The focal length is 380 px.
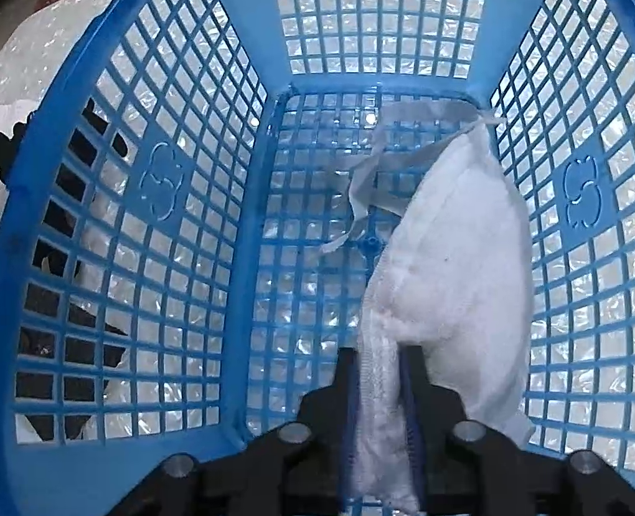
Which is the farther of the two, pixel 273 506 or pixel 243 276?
pixel 243 276

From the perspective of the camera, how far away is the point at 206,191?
0.17 metres

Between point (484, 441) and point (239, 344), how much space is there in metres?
0.13

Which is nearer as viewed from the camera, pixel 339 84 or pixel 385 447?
pixel 385 447

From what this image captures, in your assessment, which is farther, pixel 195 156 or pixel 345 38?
pixel 345 38

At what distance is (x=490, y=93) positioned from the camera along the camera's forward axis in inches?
7.42

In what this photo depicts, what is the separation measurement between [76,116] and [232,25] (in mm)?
107

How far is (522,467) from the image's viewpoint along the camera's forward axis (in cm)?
5.7

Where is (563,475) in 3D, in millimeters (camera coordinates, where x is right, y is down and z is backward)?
(46, 44, -55)

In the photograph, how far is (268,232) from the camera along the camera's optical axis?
0.633 ft

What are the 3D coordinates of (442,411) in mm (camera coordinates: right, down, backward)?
(29, 37, -83)

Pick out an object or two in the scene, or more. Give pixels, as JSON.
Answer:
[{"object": "blue basket", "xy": [66, 235]}]

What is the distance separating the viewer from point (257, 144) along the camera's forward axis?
0.667 feet

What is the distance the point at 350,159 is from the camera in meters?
0.20

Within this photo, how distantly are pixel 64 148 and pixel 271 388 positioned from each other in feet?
0.43

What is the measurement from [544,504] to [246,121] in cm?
20.4

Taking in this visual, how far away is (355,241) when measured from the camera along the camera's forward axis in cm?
18.3

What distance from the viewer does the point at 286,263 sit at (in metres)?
0.19
